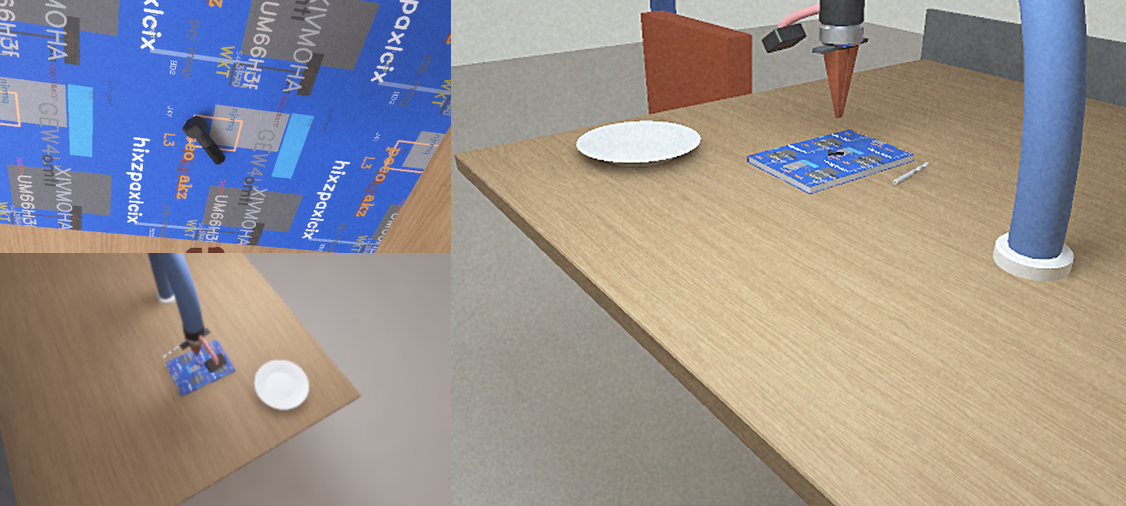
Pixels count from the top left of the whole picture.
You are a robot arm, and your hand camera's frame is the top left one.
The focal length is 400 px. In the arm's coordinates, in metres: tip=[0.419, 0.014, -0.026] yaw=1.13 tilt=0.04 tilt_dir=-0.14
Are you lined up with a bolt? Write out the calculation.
Bolt: at (202, 136)
Going straight down, the gripper lands at: (200, 143)
Error right in the image ≈ 0.002 m
Error up in the image ≈ 0.008 m
Image right, in the arm's axes = (cos(yaw), sin(yaw)) = (cos(1.13), sin(1.13)) = (0.427, 0.904)
Image up, in the arm's axes = (-sin(yaw), cos(yaw)) = (-0.904, 0.427)
Move = error right × image right + error up × image up = 0.002 × (0.427, 0.904) + 0.008 × (-0.904, 0.427) = (-0.006, 0.005) m
Goal = tip + move = (0.419, 0.014) + (-0.006, 0.005) = (0.413, 0.019) m
Length of the move = √((-0.006)² + 0.005²) = 0.008 m
Lined up (within 0.02 m)? 0.008 < 0.02, so yes
